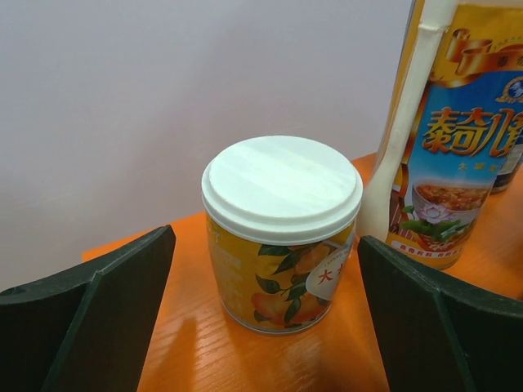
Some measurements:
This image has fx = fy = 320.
Looking at this frame, how far are the fingertips from the can located at (281, 238)? I'd put it at 3.9 centimeters.
